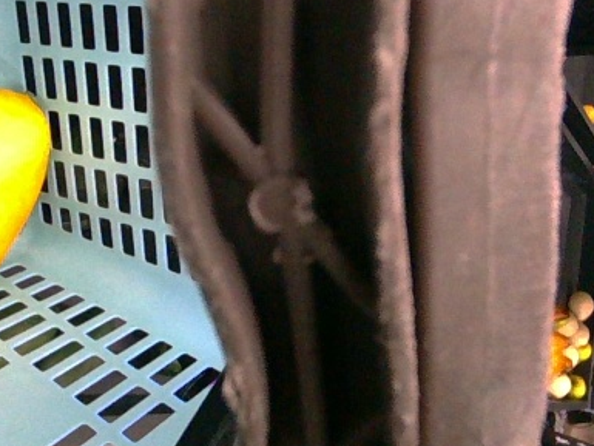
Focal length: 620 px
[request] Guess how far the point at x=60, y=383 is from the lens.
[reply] Around 0.263 m
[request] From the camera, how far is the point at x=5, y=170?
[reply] Around 0.272 m
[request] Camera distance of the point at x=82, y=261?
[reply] Around 0.328 m
